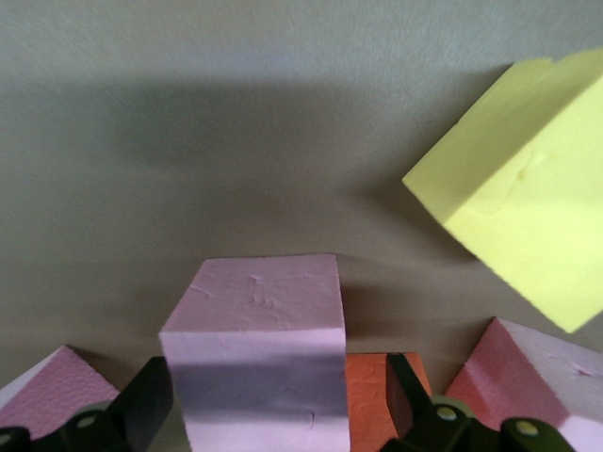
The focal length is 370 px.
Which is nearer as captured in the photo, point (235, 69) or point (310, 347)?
point (310, 347)

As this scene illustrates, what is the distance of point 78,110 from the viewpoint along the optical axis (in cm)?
15.5

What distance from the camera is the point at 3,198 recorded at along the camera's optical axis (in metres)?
0.171

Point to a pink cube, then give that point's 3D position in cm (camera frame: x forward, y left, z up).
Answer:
[254,348], at (12.4, 1.7, -4.1)

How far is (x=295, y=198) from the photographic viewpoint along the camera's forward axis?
0.165 meters

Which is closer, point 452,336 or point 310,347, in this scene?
point 310,347

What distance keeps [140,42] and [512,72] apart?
14.5 cm

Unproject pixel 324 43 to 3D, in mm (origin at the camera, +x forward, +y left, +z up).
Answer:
(142, -8, 72)

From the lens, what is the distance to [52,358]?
0.193m

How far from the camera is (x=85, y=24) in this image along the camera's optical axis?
0.143 metres

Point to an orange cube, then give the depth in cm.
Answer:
(366, 391), 17.1 cm

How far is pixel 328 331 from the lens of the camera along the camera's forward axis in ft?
0.397

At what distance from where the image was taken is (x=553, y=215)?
0.102 meters

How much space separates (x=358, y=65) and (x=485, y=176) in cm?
7.1

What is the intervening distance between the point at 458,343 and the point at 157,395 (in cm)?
14.6

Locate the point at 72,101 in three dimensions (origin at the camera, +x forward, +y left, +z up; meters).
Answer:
(0.154, 0.099, 0.054)

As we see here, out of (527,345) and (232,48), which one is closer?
(232,48)

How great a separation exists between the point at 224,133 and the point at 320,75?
4.7cm

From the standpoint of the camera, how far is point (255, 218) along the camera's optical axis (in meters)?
0.170
